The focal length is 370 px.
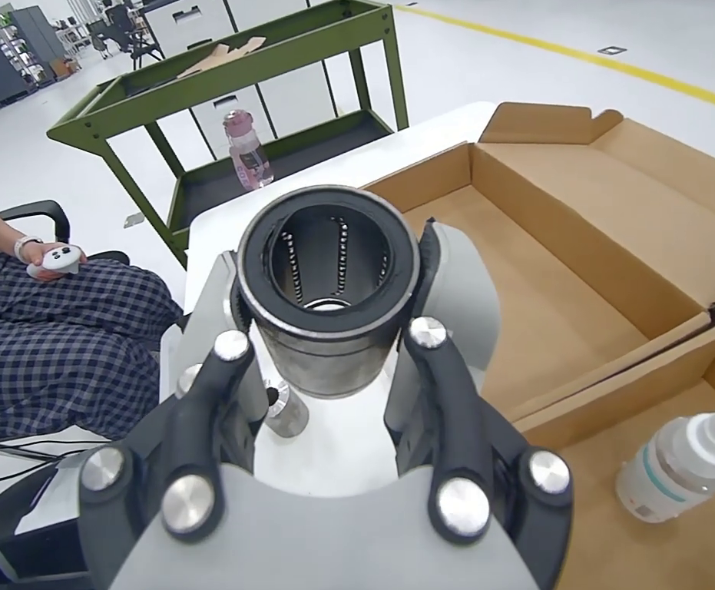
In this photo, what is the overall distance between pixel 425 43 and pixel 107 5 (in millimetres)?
4357

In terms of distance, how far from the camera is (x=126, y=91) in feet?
2.690

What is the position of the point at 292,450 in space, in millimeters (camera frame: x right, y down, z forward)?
(-63, 141, 351)

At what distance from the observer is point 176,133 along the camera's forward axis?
2695 millimetres

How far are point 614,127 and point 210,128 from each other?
5.748 ft

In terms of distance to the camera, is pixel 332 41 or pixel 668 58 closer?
pixel 332 41

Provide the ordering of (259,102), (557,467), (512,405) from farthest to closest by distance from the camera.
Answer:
(259,102) > (512,405) > (557,467)

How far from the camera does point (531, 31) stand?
7.961 ft

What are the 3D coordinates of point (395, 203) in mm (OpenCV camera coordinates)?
(45, -124, 493)

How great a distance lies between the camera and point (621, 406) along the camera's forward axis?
274 mm

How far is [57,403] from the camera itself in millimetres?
589

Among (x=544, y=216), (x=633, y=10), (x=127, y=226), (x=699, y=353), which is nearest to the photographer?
(x=699, y=353)

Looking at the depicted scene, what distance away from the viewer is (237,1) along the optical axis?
1.334 meters

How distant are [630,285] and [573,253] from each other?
0.214 ft

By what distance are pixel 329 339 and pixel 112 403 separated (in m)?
0.696

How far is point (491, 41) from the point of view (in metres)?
2.480

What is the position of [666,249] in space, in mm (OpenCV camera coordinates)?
(264, -38, 315)

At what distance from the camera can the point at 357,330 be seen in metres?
0.100

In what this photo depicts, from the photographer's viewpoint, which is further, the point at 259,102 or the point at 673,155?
the point at 259,102

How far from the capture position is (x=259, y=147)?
3.161 ft

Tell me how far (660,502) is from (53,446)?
934 mm

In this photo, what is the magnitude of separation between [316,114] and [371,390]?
1.910m

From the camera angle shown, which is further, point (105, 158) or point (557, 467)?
point (105, 158)
